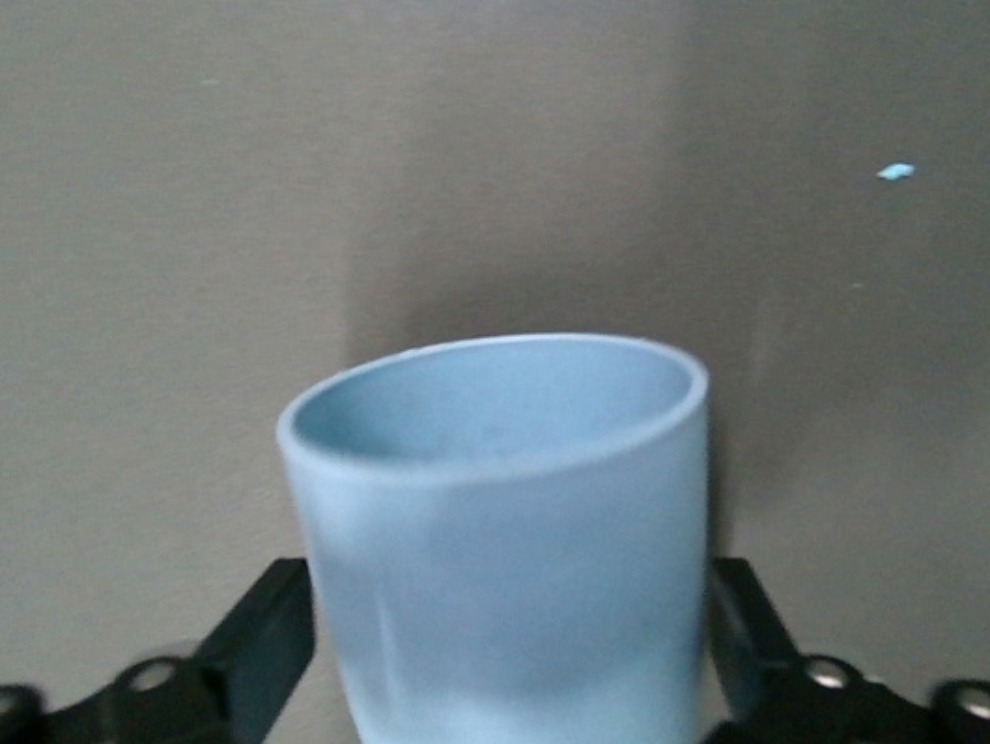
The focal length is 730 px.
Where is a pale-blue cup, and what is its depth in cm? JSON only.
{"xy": [499, 490], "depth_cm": 11.0}
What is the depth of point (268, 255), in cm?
17.6
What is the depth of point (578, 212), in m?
0.175
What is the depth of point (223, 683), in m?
0.115
